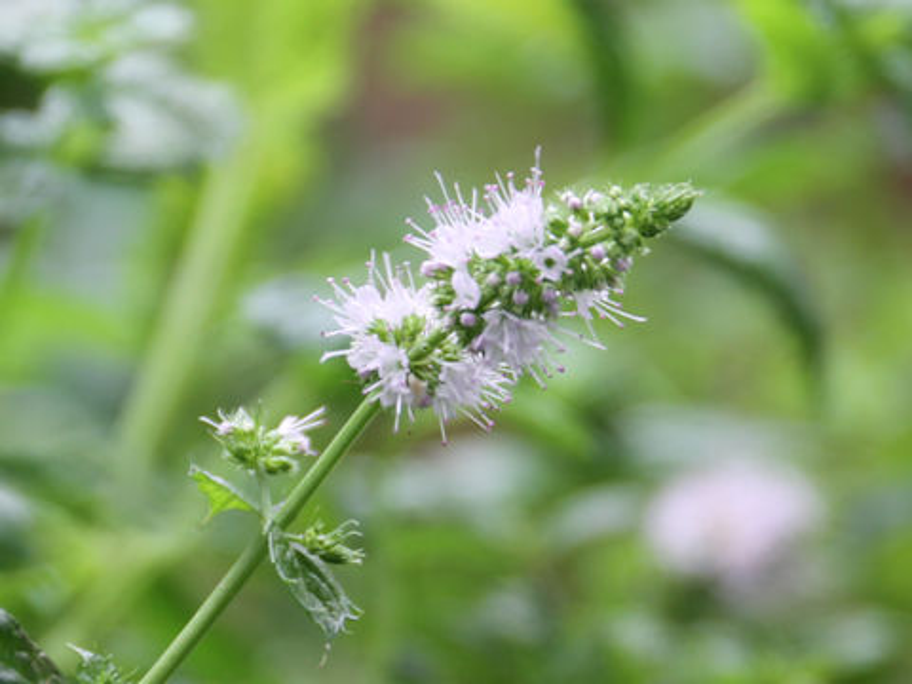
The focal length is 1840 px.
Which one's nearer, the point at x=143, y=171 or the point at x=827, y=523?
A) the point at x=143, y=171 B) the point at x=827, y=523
A)
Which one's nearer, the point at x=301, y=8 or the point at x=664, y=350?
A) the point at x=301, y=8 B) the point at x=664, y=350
A)
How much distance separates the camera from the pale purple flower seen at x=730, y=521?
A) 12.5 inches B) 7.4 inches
A)
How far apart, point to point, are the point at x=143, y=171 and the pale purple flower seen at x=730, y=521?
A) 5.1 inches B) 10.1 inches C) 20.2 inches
A)
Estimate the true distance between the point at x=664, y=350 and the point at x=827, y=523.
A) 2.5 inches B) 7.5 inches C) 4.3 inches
A)
